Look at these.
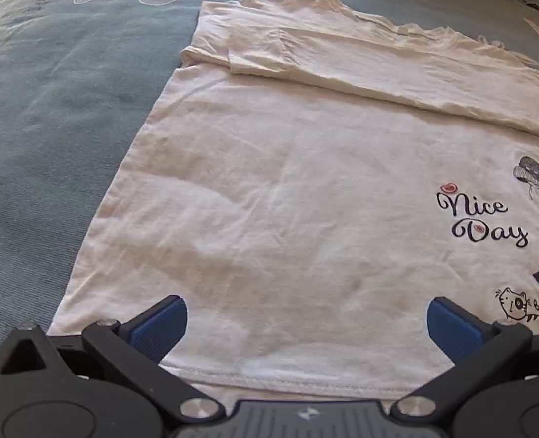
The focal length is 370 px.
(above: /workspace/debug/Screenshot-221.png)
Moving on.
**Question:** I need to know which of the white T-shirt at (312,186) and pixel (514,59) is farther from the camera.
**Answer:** Pixel (514,59), I'd say.

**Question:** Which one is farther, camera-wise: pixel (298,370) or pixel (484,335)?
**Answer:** Pixel (298,370), it's more distant.

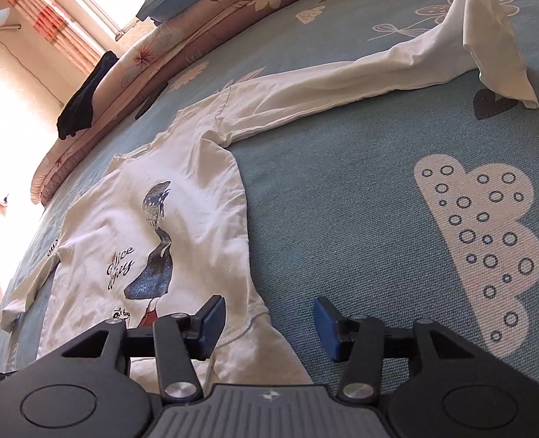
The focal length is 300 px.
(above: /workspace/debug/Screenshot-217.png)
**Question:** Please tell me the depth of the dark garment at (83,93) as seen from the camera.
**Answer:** Depth: 93.6cm.

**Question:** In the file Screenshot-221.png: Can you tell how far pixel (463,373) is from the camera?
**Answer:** 6.6cm, roughly.

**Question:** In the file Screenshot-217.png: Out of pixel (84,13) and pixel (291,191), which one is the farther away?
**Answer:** pixel (84,13)

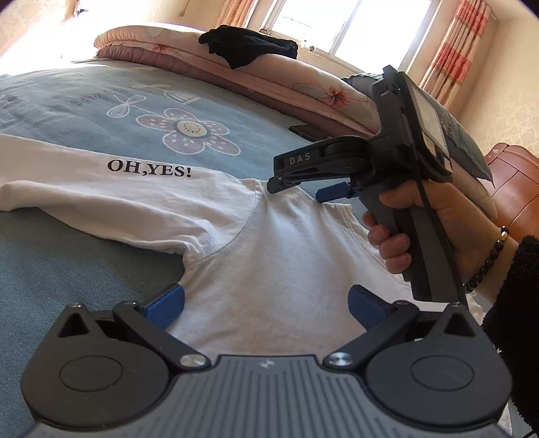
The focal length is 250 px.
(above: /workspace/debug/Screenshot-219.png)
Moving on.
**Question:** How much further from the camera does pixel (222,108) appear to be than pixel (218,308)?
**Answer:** Pixel (222,108) is farther by 35.7cm.

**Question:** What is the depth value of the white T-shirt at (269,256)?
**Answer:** It's about 21.3cm away.

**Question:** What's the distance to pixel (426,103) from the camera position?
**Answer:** Maybe 17.6cm.

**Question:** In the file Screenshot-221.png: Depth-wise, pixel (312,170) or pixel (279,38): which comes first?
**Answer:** Pretty sure it's pixel (312,170).

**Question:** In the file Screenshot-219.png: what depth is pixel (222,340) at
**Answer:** It's 14.0cm away.

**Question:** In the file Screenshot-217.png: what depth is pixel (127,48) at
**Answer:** Depth: 219.6cm.

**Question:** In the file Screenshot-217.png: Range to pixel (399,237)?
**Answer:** The depth is 16.2cm.

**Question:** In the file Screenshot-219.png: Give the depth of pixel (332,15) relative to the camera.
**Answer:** Depth: 171.9cm.

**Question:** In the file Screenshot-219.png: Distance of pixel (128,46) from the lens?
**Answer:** Its depth is about 70.0cm.

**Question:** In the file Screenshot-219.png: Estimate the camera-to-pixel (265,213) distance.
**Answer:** Close to 25.8cm.

